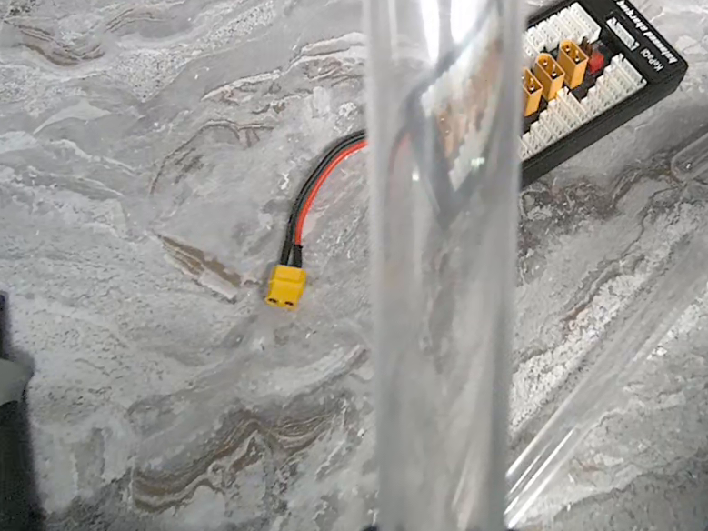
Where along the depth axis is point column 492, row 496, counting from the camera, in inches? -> 3.3
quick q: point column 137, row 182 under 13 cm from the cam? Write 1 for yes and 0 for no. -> 0
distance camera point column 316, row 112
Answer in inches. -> 12.5
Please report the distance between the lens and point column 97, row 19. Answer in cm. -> 36.3
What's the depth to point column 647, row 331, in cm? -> 25.1
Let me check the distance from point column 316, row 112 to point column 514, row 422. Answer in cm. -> 17.4
